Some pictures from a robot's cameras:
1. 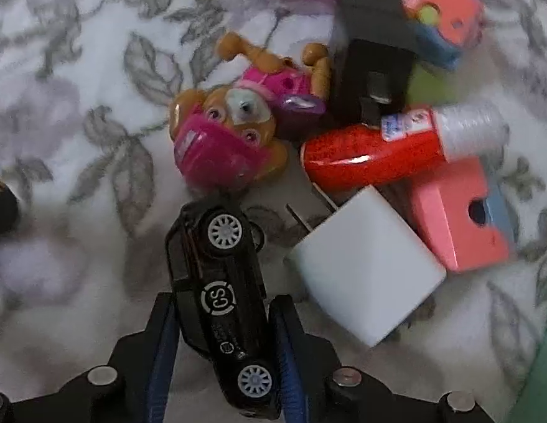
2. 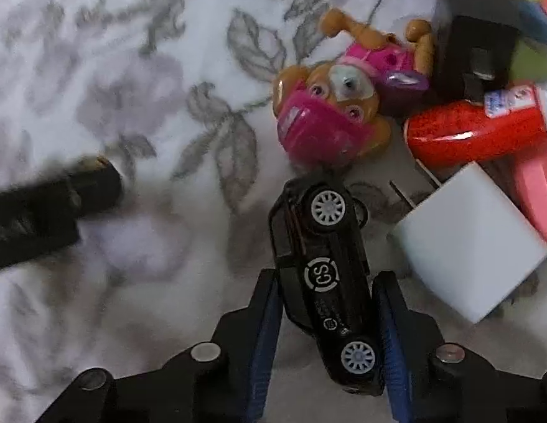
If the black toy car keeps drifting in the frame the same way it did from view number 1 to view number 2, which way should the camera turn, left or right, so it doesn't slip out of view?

right

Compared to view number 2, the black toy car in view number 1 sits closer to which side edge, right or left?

left

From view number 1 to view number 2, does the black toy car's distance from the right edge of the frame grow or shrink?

shrink

